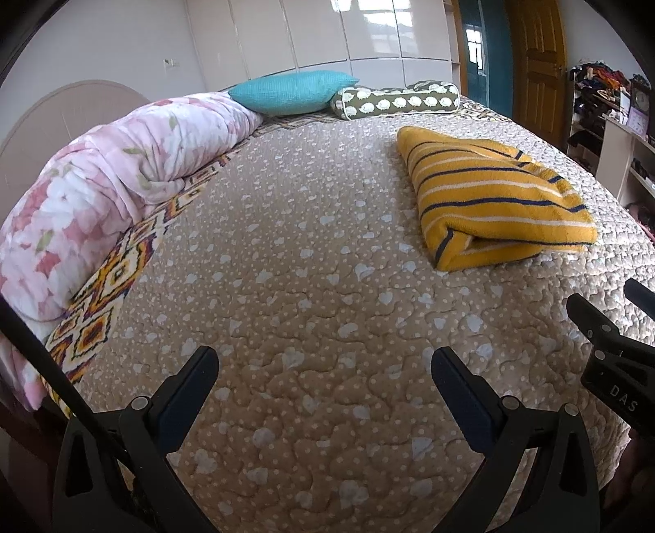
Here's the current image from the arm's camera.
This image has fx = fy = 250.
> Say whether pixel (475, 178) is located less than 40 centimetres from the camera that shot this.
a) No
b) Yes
b
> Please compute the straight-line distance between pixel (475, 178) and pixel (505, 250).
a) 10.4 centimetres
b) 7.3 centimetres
b
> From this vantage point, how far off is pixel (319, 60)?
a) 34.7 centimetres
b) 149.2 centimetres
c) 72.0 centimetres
b
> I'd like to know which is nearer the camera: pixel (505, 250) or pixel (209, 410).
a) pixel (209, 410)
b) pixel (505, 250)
a
